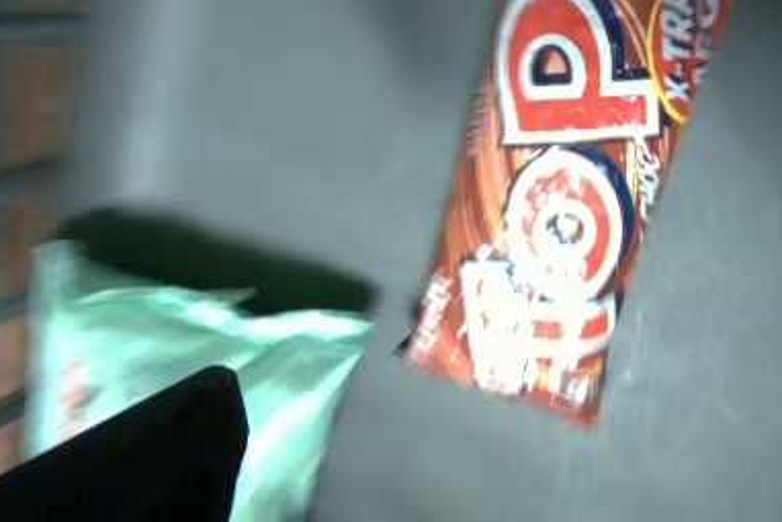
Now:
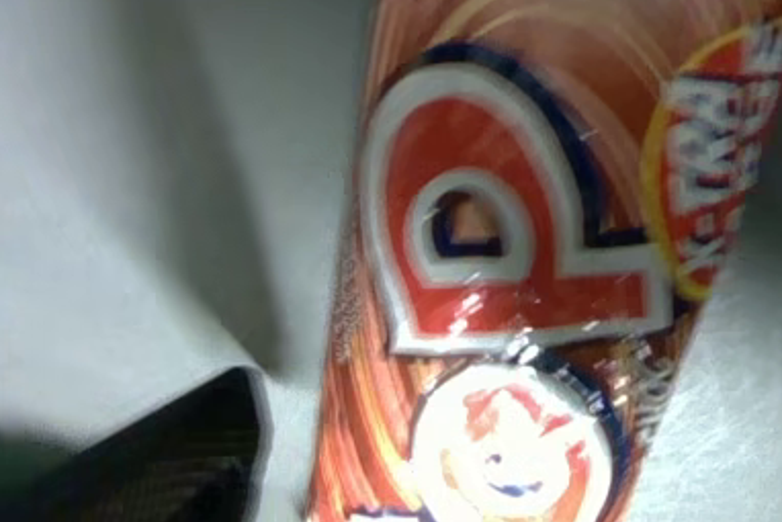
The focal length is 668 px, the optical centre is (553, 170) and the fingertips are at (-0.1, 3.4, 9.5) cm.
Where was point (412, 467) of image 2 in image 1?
[505, 220]
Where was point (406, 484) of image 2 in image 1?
[500, 233]
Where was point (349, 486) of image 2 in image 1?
[465, 241]
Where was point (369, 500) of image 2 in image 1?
[476, 249]
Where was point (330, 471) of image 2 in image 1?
[453, 236]
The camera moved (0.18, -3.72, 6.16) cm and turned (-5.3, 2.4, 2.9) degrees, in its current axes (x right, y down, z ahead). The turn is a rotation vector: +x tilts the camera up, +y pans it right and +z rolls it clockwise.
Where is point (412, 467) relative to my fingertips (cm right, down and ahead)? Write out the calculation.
Match in image 1: (505, 220)
Lens distortion: small
Corrected for the turn = (505, 220) rotated by (5.3, -2.4, -2.9) degrees = (478, 161)
Parallax in y = 161 - 467 = -306 px
Pixels from centre = 161 - 170 = -9 px
Depth = (focal length × move down - pixels from centre × move ahead) / parallax = (668 × (-3.72) - (-9) × 6.16) / (-306) = (-2484.96 - (-55.44)) / (-306) = -2429.52 / (-306) = 7.9 cm
Right of the camera = (x - centre x) × depth / focal length = (412 - 553) × 7.9 / 668 = -1.7 cm
Down from the camera = (y - centre y) × depth / focal length = (467 - 170) × 7.9 / 668 = 3.5 cm
Offset = (right, down, depth) - fingertips = (-1.7, 3.5, 7.9) - (-0.1, 3.4, 9.5) = (-1.6, 0.1, -1.6) cm
If I closed now, would that point be between the fingertips? yes
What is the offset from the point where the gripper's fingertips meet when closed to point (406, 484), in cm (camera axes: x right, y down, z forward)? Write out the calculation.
Match in image 1: (500, 233)
Lens distortion: small
Corrected for the turn = (500, 233) rotated by (5.3, -2.4, -2.9) degrees = (474, 174)
Parallax in y = 174 - 484 = -310 px
Pixels from centre = 174 - 170 = 4 px
Depth = (focal length × move down - pixels from centre × move ahead) / parallax = (668 × (-3.72) - 4 × 6.16) / (-310) = (-2484.96 - 24.64) / (-310) = -2509.6 / (-310) = 8.1 cm
Right of the camera = (x - centre x) × depth / focal length = (406 - 553) × 8.1 / 668 = -1.8 cm
Down from the camera = (y - centre y) × depth / focal length = (484 - 170) × 8.1 / 668 = 3.8 cm
Offset = (right, down, depth) - fingertips = (-1.8, 3.8, 8.1) - (-0.1, 3.4, 9.5) = (-1.7, 0.4, -1.4) cm
If I closed now, would that point be between the fingertips? yes
